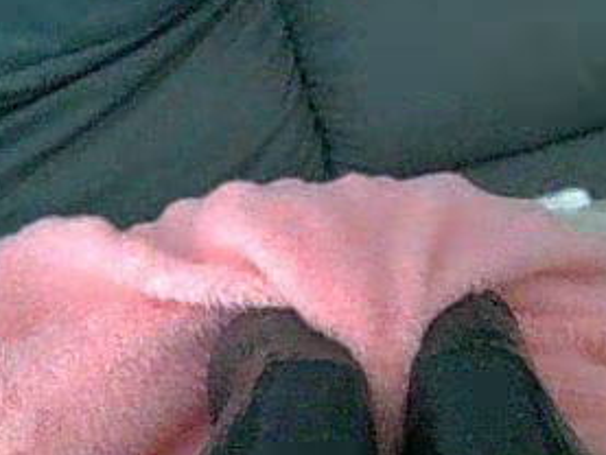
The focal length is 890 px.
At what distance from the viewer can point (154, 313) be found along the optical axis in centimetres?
10.1

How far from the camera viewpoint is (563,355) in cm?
10.8

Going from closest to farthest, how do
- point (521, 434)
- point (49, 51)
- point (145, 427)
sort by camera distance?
point (521, 434) < point (145, 427) < point (49, 51)

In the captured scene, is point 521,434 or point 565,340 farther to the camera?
point 565,340

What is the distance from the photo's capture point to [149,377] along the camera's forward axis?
0.097 metres

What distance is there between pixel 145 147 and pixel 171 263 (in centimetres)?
53.3

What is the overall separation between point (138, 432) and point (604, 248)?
66 mm

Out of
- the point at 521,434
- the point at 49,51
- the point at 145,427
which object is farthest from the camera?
the point at 49,51

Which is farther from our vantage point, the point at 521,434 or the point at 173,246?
the point at 173,246

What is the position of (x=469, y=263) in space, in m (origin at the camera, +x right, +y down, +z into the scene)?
(0.019, 0.004, 0.100)

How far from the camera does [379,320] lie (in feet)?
0.286

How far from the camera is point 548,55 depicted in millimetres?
650

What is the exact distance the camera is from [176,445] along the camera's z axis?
0.318ft

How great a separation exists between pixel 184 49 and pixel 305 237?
557 millimetres

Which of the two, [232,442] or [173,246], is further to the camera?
[173,246]

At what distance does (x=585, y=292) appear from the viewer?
11.5 cm

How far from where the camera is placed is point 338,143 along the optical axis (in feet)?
2.190

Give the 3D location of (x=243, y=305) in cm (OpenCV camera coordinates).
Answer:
(-0.6, 0.9, 9.7)

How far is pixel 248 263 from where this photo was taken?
0.099m

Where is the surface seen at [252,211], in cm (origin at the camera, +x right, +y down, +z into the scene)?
(-0.6, -0.2, 10.4)

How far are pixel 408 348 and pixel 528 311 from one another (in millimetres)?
30
